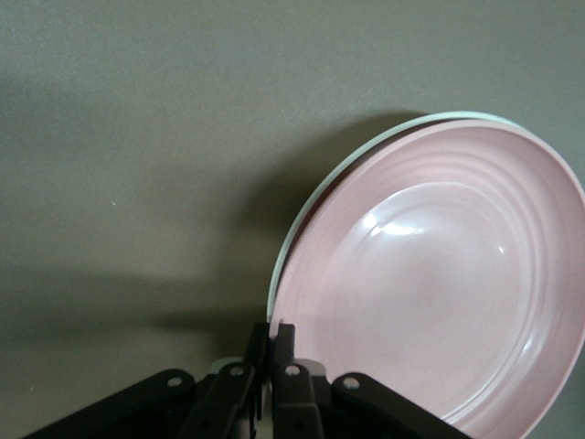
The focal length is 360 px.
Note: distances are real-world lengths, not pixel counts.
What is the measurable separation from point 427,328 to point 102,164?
0.584ft

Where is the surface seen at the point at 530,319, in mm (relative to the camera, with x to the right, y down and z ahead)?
(138, 56, 206)

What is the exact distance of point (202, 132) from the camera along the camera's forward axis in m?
0.154

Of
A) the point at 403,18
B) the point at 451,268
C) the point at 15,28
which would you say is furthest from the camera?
the point at 451,268

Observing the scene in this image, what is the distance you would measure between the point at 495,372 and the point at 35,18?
279 mm

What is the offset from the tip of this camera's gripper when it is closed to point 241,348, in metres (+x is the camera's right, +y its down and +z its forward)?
(-0.018, 0.003, 0.020)

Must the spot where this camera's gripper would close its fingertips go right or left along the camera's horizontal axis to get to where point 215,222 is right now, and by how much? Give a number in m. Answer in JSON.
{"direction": "left", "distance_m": 0.027}

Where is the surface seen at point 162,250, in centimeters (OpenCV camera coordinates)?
(-6.1, 1.2, 16.2)

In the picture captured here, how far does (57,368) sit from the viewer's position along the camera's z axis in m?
0.162

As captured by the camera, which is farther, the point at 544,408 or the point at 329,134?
the point at 544,408

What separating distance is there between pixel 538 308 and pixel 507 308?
0.065 feet

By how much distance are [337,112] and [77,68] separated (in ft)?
0.359

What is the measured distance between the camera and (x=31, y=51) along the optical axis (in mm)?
130

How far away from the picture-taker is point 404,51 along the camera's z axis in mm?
170

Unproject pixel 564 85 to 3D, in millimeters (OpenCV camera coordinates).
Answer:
(154, -79, 202)

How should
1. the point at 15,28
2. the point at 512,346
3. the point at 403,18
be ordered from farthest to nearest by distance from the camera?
the point at 512,346, the point at 403,18, the point at 15,28

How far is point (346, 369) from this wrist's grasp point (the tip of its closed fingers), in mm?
42

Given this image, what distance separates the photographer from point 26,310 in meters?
0.152

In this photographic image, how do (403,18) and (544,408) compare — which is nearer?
(403,18)

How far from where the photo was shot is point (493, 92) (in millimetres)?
190

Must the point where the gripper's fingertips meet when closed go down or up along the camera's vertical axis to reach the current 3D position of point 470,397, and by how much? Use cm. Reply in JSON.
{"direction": "down", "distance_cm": 3.9}

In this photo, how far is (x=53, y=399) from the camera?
16.5cm

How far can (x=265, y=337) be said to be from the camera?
0.486 feet

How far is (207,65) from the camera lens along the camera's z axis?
0.485ft

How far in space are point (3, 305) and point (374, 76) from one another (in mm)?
194

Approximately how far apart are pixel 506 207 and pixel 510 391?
0.111 metres

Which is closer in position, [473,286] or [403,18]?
[403,18]
